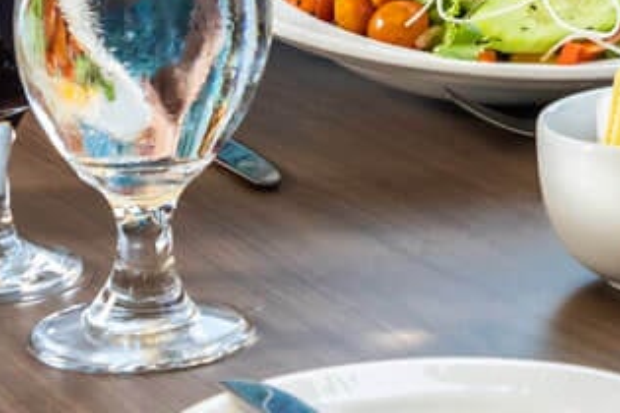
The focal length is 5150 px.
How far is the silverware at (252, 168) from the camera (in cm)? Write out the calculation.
Edge pixels: (220, 149), (280, 188)
Actual span: about 2.5 cm
Span in the image = sqrt((280 - 220)^2 + (188 - 149)^2) = 72 px
Depth = focal length * actual span / span in the image = 5150 * 2.5 / 72 = 178.8 cm
